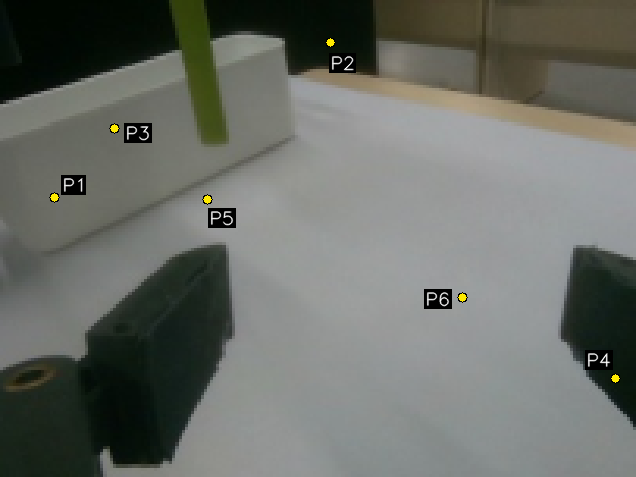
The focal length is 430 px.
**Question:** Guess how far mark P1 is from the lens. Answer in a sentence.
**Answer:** From where the picture was taken, mark P1 is about 34.5 centimetres away.

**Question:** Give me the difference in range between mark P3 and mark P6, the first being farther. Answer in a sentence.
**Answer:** Compared with mark P6, mark P3 is farther from the lens by 10.1 centimetres.

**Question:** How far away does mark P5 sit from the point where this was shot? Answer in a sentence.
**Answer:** The z-distance from the camera to mark P5 is 39.0 centimetres.

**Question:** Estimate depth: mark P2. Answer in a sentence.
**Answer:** The z-distance from the camera to mark P2 is 116.6 centimetres.

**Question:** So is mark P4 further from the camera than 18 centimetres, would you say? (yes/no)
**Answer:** No.

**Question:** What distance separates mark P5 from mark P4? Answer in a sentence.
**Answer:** The vector from mark P5 to mark P4 has a length of 35.3 centimetres.

